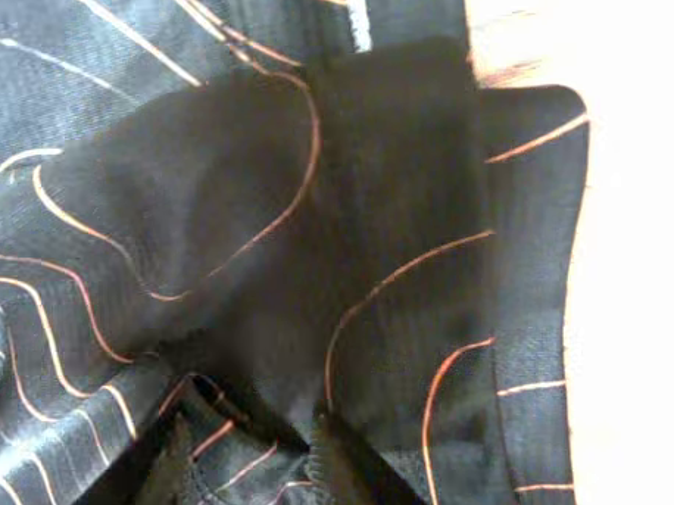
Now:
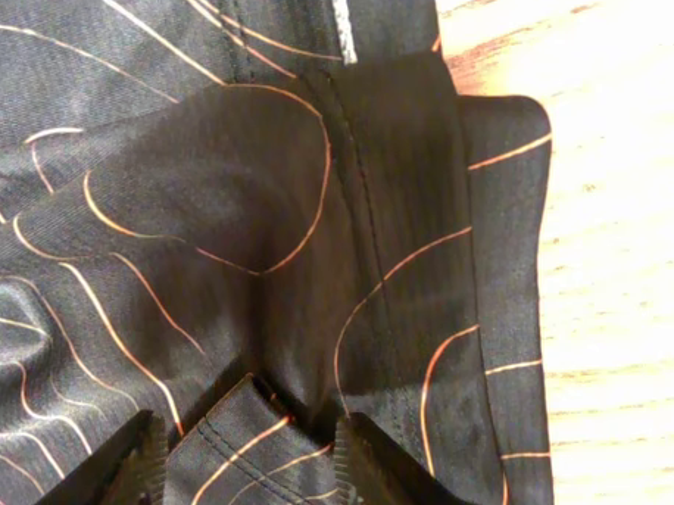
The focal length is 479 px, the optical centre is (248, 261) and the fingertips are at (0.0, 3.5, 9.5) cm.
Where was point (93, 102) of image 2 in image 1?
[79, 121]
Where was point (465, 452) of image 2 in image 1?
[474, 481]
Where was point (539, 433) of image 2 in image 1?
[561, 462]
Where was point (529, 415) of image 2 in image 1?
[549, 443]
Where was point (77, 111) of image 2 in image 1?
[61, 130]
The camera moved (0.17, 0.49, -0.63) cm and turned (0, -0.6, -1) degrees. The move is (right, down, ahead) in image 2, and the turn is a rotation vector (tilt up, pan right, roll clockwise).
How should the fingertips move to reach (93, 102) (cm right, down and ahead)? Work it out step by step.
Match in image 1: (79, 121)
Lens distortion: small
With the camera's turn undone = (79, 121) rotated by (0, 0.6, 1) degrees = (87, 119)
Parallax in y = 119 - 102 = 17 px
Pixels from centre = 119 - 261 = -142 px
Depth = (focal length * move down - pixels from centre * move ahead) / parallax = (479 * 0.49 - (-142) * (-0.63)) / 17 = (234.71 - 89.46) / 17 = 145.25 / 17 = 8.5 cm
Right of the camera = (x - centre x) * depth / focal length = (93 - 248) * 8.5 / 479 = -2.8 cm
Down from the camera = (y - centre y) * depth / focal length = (102 - 261) * 8.5 / 479 = -2.8 cm
From the fingertips = (right, down, depth) - fingertips = (-2.8, -2.8, 8.5) - (0.0, 3.5, 9.5) = (-2.8, -6.3, -1.0) cm
Is that point where the fingertips would close? no
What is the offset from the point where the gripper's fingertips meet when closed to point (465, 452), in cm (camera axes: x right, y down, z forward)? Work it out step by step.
Match in image 1: (474, 481)
Lens distortion: small
With the camera's turn undone = (474, 481) rotated by (0, 0.6, 1) degrees = (476, 486)
Parallax in y = 486 - 452 = 34 px
Pixels from centre = 486 - 261 = 225 px
Depth = (focal length * move down - pixels from centre * move ahead) / parallax = (479 * 0.49 - 225 * (-0.63)) / 34 = (234.71 - (-141.75)) / 34 = 376.46 / 34 = 11.1 cm
Right of the camera = (x - centre x) * depth / focal length = (465 - 248) * 11.1 / 479 = 5.0 cm
Down from the camera = (y - centre y) * depth / focal length = (452 - 261) * 11.1 / 479 = 4.4 cm
From the fingertips = (right, down, depth) - fingertips = (5.0, 4.4, 11.1) - (0.0, 3.5, 9.5) = (5.0, 0.9, 1.6) cm
Is that point where the fingertips would close? no
